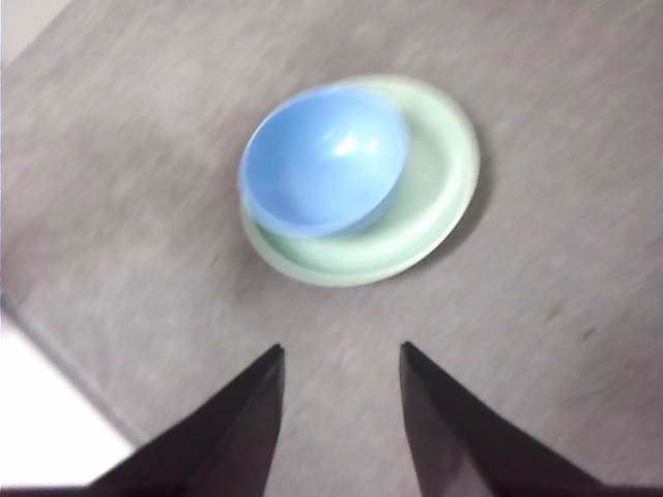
(1) Looking at this photo, is point (385, 316) farther from the camera than point (442, 404)?
Solution: yes
(2) Of point (345, 228) and point (74, 145), which sits deeper in the scene?
Solution: point (74, 145)
(3) What distance is point (284, 332) from the camera at (inches)? Leave out the unit.
Solution: 14.7
(4) Estimate depth: point (250, 147). Measure in inches. Leave out the unit.
Solution: 15.2
(5) how far away is point (319, 410) from the camera in this shot
Measure in inches. Leave out the unit.
Solution: 13.4
(6) For the log: distance between point (319, 410) and point (74, 145) (inches)? Leave out the unit.
Solution: 16.4
